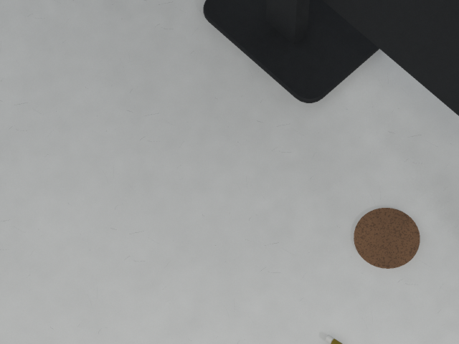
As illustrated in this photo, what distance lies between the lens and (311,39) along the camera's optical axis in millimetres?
2743

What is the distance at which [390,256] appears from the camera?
2600 millimetres

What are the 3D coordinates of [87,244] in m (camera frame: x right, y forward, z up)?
(-0.184, 2.611, -0.095)

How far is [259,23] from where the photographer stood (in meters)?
2.75

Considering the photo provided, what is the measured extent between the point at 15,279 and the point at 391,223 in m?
0.49

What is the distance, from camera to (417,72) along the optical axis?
2573mm

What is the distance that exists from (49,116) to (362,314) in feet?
1.65

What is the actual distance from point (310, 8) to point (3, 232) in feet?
1.73

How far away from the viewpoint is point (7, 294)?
8.461 ft

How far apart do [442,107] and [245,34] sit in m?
0.29

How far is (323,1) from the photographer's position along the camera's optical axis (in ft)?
9.09

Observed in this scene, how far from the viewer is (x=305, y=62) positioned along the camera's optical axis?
2726mm

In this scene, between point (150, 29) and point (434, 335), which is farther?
point (150, 29)

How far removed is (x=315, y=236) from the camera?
2.62 metres

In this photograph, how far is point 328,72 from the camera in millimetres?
2719

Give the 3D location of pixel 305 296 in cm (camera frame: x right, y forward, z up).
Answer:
(9.7, 257.8, -16.0)

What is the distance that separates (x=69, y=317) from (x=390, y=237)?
1.407 ft

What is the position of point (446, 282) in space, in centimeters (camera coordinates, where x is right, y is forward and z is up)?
(27.9, 258.8, -14.2)
